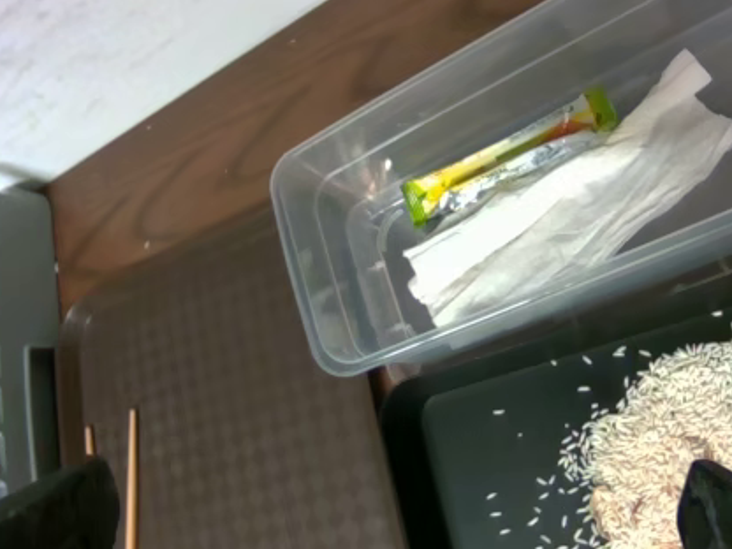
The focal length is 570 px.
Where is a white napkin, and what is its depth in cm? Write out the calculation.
Location: (549, 229)
Edge pixels: (429, 310), (707, 109)
Size in the image = sqrt((707 - 429)^2 + (310 - 109)^2) = 343 px
Physical size ≈ 19.4 cm
Depth = focal length * physical size / size in the image = 570 * 19.4 / 343 = 32.2 cm
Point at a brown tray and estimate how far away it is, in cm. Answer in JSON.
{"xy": [268, 523], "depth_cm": 40.0}
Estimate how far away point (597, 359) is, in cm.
33.0
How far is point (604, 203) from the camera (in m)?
0.33
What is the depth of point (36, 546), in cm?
7.0
